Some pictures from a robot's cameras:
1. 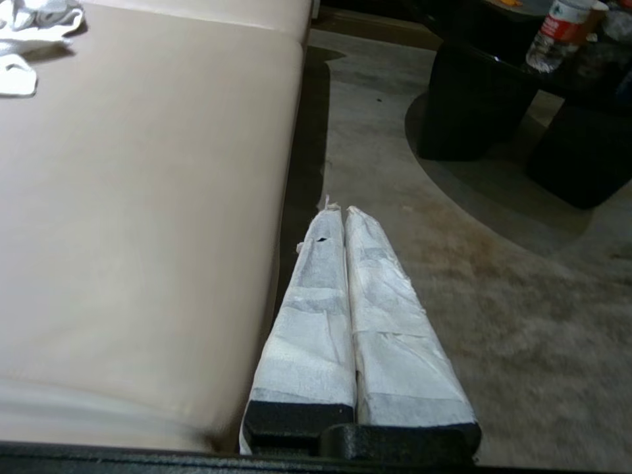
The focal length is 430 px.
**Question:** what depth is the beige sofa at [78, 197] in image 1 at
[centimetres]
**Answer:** 42 centimeters

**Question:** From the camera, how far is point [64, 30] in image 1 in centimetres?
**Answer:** 64 centimeters

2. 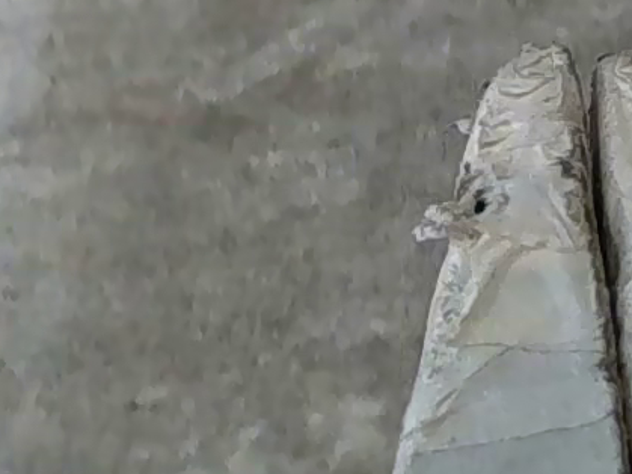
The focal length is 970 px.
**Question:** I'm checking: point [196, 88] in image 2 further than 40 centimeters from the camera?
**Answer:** Yep

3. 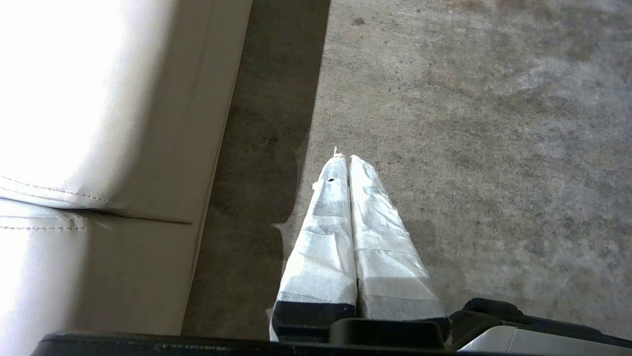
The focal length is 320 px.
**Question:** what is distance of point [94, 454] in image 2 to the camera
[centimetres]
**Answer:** 79 centimeters

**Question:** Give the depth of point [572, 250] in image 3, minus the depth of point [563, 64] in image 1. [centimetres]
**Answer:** -30 centimeters

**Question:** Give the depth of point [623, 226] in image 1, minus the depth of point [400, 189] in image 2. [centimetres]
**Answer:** 48 centimeters

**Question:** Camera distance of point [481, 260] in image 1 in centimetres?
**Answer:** 110 centimeters

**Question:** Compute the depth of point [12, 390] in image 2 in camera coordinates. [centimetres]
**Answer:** 84 centimeters

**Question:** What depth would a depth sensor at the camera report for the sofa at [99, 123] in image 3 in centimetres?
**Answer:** 22 centimeters

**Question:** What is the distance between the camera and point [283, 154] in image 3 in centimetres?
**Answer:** 65 centimeters

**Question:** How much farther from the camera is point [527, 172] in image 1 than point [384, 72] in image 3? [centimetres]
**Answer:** 72 centimeters

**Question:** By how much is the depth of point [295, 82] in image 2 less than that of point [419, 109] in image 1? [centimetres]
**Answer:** 70 centimeters

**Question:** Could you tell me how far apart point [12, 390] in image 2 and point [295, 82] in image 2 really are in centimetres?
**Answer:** 34 centimeters

